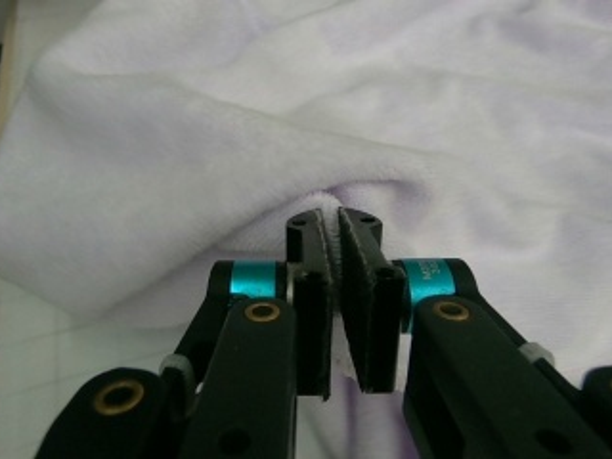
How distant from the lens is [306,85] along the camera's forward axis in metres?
0.24

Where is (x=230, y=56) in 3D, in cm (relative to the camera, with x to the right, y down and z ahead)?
(-4.3, -9.7, 23.1)

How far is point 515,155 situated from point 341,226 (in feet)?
0.52

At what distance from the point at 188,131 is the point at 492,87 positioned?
0.669 feet

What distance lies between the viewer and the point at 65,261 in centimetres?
12.9

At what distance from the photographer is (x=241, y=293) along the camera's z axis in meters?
0.08

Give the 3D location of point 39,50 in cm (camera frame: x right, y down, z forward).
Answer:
(-17.1, -11.5, 25.6)

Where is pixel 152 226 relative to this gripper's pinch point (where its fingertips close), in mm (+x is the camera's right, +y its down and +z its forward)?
(-50, -7, 12)

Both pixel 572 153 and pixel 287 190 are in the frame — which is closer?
pixel 287 190

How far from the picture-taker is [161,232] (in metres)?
0.12

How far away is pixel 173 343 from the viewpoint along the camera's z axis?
0.530ft

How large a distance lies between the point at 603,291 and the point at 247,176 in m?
0.17

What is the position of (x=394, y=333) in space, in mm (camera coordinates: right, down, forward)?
(17, 20, 81)

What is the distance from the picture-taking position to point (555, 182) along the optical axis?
8.69 inches

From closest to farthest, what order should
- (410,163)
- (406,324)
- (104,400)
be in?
(104,400) → (406,324) → (410,163)

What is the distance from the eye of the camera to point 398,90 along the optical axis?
247mm

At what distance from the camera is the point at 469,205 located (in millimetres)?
208

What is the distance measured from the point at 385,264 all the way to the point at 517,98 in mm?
223

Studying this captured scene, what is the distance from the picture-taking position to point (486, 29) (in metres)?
0.30

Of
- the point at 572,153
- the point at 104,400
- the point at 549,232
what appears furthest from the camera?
the point at 572,153

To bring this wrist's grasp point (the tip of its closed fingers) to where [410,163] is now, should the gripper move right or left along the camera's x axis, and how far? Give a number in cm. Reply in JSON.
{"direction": "right", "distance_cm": 3.3}

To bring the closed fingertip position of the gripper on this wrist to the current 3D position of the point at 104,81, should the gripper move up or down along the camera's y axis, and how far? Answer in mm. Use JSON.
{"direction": "up", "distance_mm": 64}

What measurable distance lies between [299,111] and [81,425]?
0.652ft

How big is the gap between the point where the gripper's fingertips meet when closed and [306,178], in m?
0.03

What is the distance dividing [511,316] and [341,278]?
106mm

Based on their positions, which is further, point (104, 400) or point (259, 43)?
point (259, 43)

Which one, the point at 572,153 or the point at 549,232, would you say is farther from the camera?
the point at 572,153
